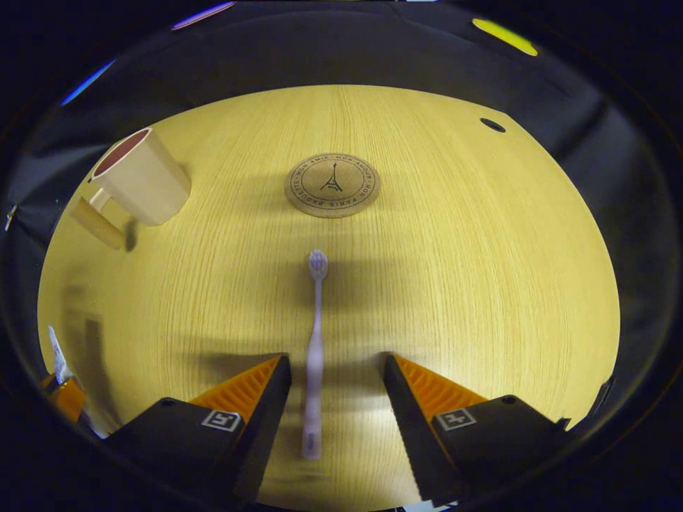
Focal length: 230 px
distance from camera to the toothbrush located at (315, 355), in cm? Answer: 14 centimeters
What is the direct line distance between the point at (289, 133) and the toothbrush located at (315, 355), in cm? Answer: 29 centimeters
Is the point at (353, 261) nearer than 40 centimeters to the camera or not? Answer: Yes
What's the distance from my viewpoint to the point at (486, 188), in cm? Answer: 22 centimeters
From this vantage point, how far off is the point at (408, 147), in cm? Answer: 24 centimeters
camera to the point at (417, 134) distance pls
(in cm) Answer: 26 centimeters
